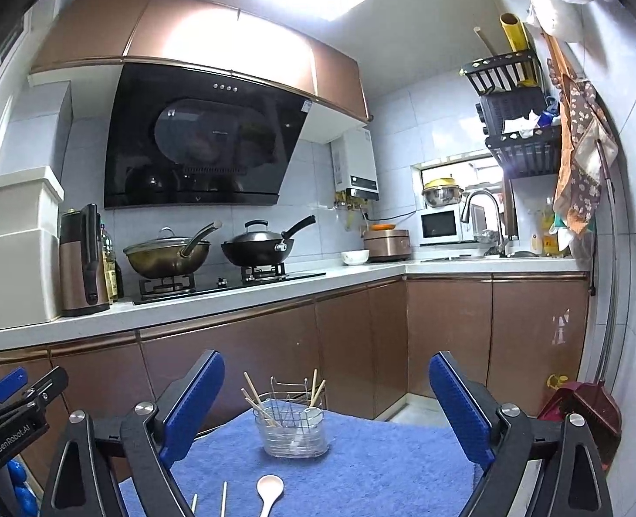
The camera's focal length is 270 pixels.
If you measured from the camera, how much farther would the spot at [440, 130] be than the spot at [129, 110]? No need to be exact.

91 centimetres

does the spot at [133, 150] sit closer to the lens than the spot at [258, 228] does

yes

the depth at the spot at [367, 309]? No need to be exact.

108 centimetres

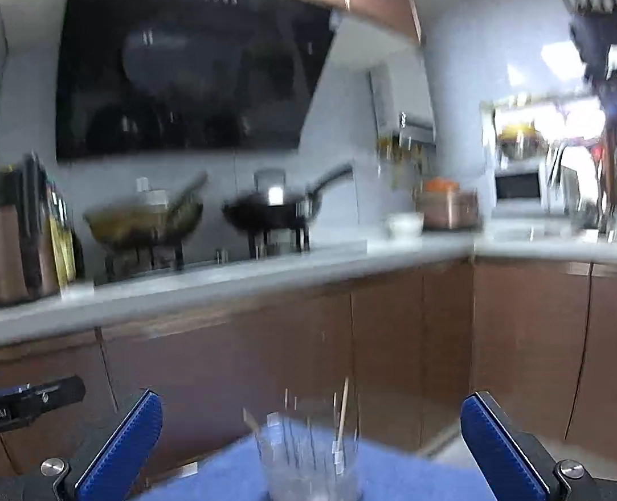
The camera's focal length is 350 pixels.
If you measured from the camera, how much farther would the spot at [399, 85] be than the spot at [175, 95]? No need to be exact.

73 centimetres

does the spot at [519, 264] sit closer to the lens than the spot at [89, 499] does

no

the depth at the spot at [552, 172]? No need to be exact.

110 centimetres

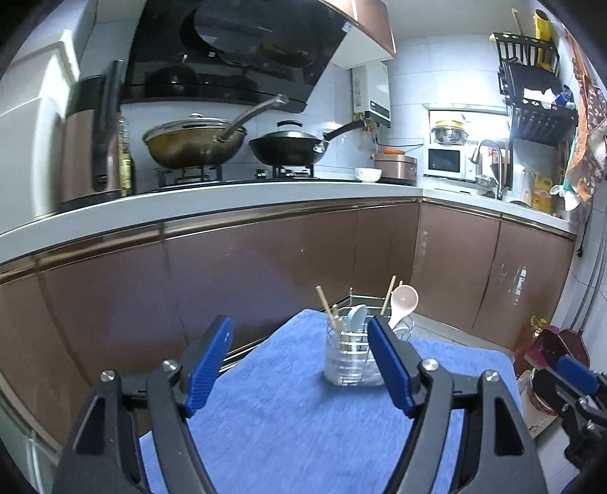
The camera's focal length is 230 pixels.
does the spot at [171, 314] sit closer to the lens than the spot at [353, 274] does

yes

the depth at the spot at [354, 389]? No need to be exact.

37 centimetres

